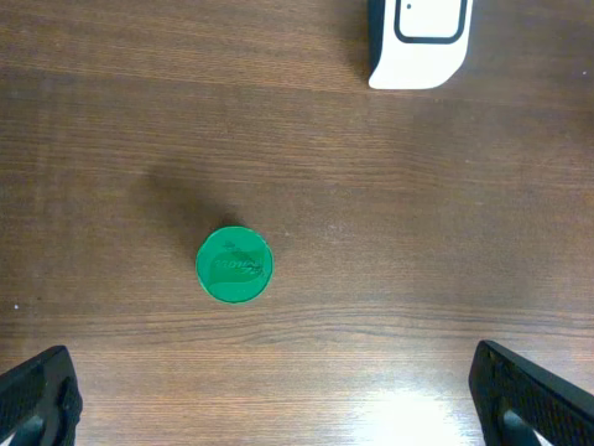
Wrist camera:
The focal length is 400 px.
Estimate the camera's range to the surface at 420,103. Report lengths in centimeters.
Approximately 46.8 centimetres.

Looking at this photo, what's the depth of the surface at 288,306? Report lengths in centimeters.
Approximately 42.9 centimetres.

Depth check: which is nearer the camera, the surface at 250,249 or the surface at 292,336?
The surface at 250,249.

What is the distance between the camera and the surface at 557,363? Report lengths in centimeters.
Approximately 48.9 centimetres.

How far is the surface at 578,338 located from the surface at 352,366? Report lengths in centimeters.
Approximately 28.4 centimetres.

